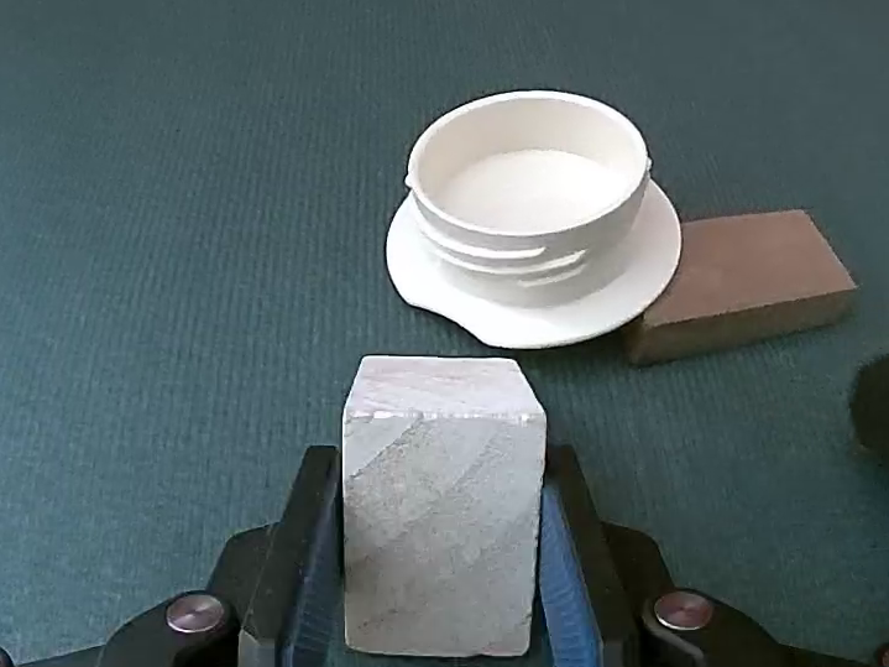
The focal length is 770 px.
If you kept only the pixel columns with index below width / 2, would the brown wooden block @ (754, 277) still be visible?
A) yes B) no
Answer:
B) no
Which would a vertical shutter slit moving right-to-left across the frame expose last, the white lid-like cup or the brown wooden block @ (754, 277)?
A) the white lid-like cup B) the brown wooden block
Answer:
A) the white lid-like cup
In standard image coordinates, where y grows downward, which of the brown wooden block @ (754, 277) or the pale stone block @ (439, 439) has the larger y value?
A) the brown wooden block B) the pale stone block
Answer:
B) the pale stone block
